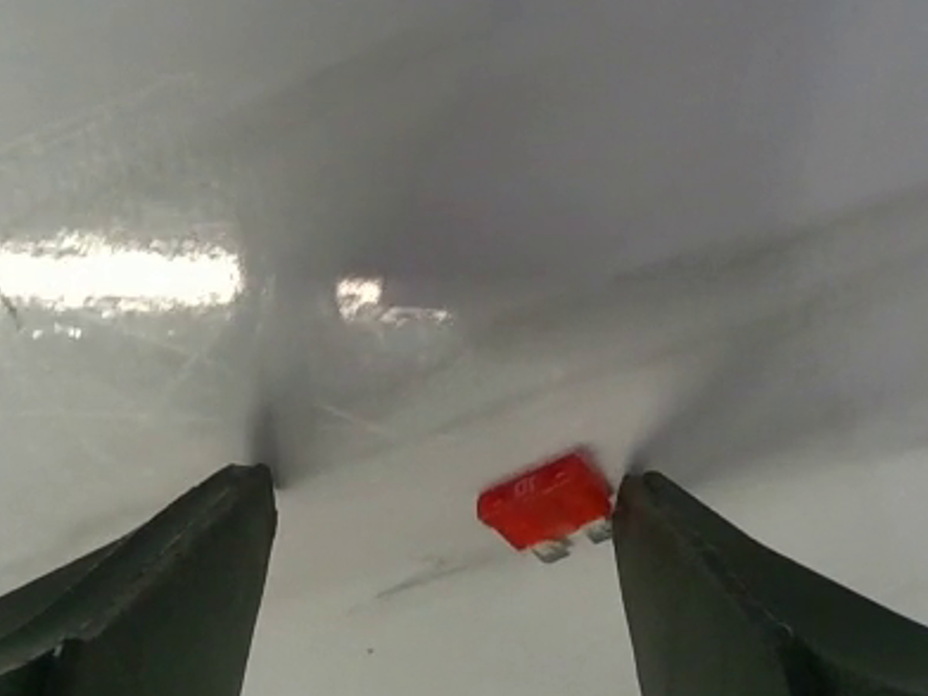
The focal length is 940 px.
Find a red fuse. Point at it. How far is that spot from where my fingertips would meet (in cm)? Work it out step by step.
Where the fingertips would meet: pixel (424, 487), depth ~ 14.9 cm
Red fuse: pixel (551, 504), depth ~ 14.9 cm
Ahead = object depth - fingertip depth = 14.9 - 14.9 = 0.0 cm
Right of the fingertips ~ 2.0 cm
Down from the fingertips ~ 0.3 cm
Distance = sqrt(ahead**2 + right**2 + down**2) = sqrt(0.0**2 + 2.0**2 + 0.3**2) = 2.0 cm
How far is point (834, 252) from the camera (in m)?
0.123
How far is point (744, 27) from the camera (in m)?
0.106
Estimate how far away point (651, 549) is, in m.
0.123
